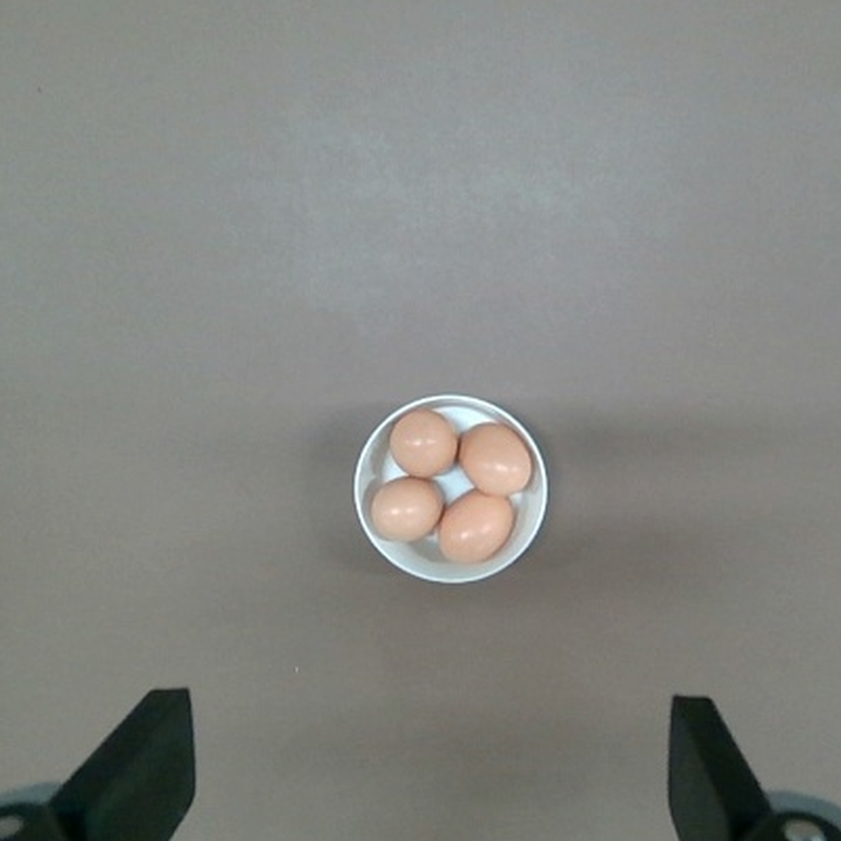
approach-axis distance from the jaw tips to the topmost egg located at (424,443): 33.3 centimetres
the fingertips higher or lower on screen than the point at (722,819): higher
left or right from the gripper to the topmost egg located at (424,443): left
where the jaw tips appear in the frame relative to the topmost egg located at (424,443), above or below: below
